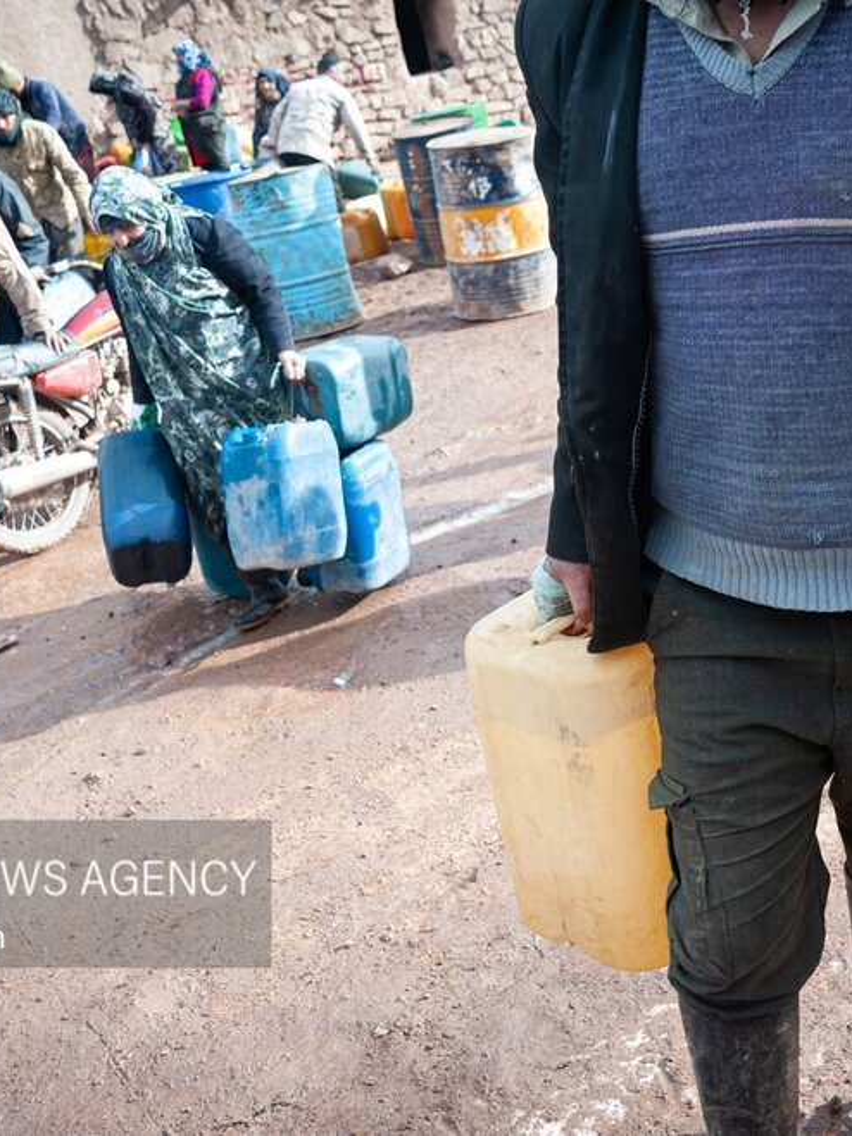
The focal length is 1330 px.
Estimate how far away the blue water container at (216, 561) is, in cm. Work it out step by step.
Edge pixels: (194, 522), (233, 599)
Physical size ≈ 33.1 cm
Apparent size = √((233 − 194)² + (599 − 522)²) = 86 px
Distance = focal length × physical size ÷ apparent size = 1330 × 33.1 ÷ 86 = 511.9 cm
